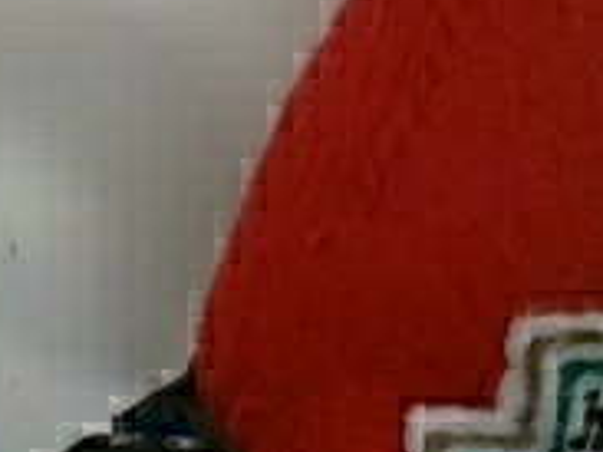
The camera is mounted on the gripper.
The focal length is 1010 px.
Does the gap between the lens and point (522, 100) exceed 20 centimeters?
Nope.

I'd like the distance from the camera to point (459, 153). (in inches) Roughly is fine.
5 inches.

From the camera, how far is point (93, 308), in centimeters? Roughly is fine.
22 centimeters.

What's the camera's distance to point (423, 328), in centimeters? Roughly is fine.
12 centimeters.

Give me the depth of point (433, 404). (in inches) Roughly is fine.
5 inches.

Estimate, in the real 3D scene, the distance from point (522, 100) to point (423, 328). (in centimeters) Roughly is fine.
3 centimeters.

